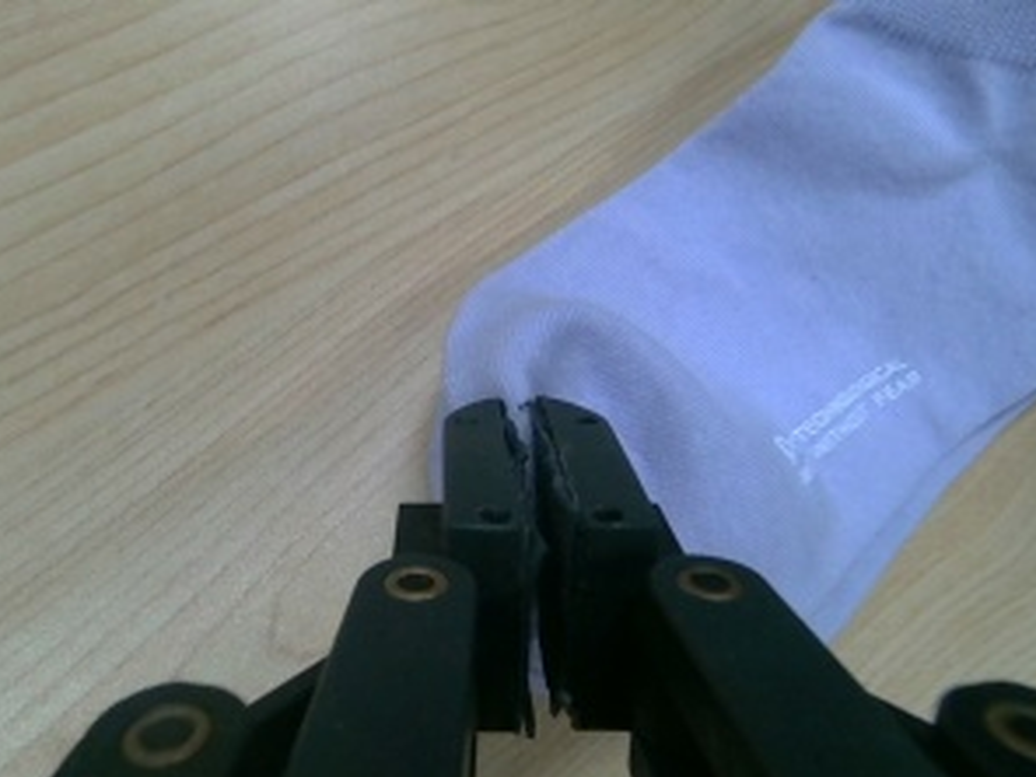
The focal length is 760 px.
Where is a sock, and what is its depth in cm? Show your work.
Location: (897, 250)
Endpoints: (712, 126), (1000, 427)
Apparent size = √((1000 − 712)² + (427 − 126)²) = 417 px
Real size ≈ 8.7 cm
Distance from the camera = focal length × real size / apparent size = 760 × 8.7 / 417 = 15.9 cm
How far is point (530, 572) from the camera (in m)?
0.086
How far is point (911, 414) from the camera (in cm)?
14.8
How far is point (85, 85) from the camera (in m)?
0.162
